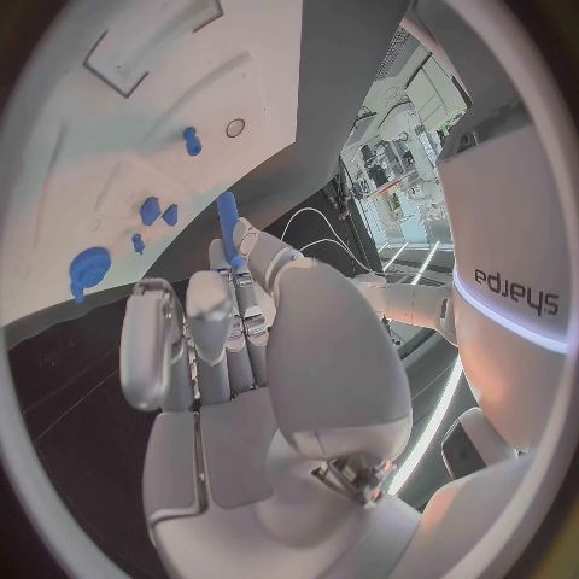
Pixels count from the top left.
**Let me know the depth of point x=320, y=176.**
Its depth is about 470 mm.

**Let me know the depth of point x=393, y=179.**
Its depth is about 2335 mm.

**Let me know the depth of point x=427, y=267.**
Its depth is about 2899 mm.

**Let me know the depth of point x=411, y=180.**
Its depth is about 2132 mm.

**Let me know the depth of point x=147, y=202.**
Its depth is about 135 mm.

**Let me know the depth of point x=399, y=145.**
Its depth is about 2018 mm.

